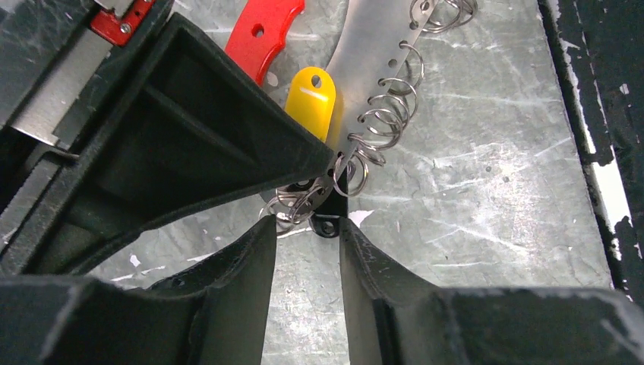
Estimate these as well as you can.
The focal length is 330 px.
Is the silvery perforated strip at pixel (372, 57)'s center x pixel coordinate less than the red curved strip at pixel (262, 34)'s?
no
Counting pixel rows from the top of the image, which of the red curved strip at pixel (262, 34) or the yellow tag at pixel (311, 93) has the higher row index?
the yellow tag
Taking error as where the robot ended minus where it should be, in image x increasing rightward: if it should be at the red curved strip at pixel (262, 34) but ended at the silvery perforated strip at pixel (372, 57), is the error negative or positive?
positive
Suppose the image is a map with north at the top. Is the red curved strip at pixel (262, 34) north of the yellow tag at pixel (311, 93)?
yes
